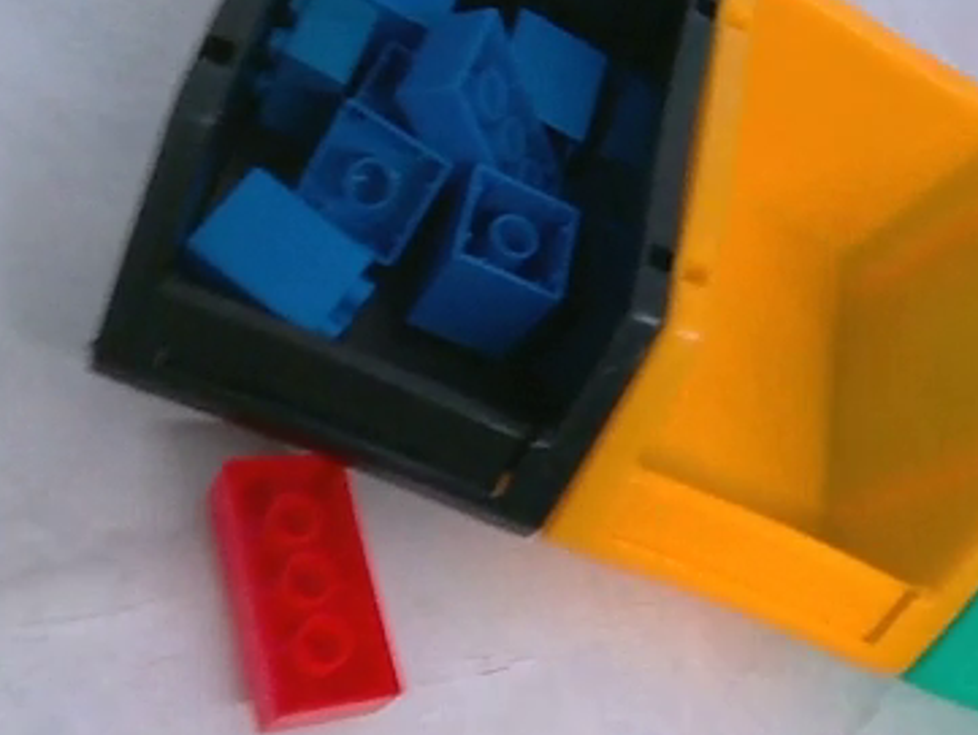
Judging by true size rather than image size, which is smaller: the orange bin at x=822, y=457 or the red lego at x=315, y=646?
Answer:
red lego
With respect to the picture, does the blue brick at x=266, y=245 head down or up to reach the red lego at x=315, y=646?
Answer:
down
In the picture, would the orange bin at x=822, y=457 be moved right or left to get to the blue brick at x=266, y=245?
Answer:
left
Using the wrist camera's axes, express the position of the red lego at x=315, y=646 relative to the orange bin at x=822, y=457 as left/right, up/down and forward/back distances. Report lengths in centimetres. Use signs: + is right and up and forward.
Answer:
(-16.1, -5.0, -11.0)
